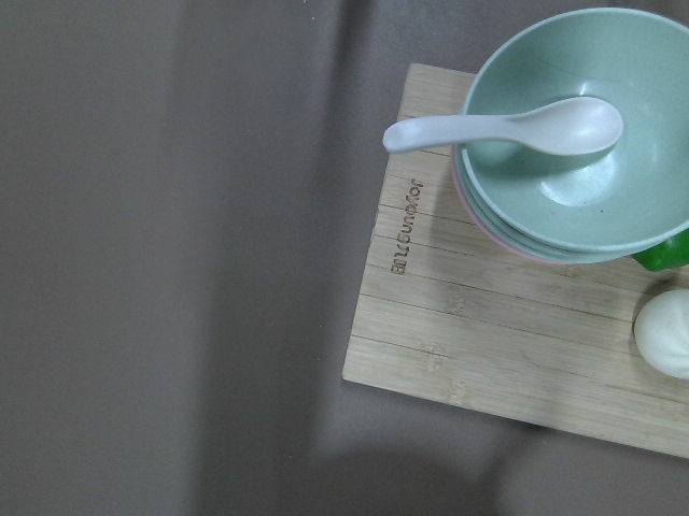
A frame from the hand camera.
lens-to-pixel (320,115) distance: 38.3 cm.
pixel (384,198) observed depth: 36.6 cm.
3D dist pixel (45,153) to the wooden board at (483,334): 36.8 cm.
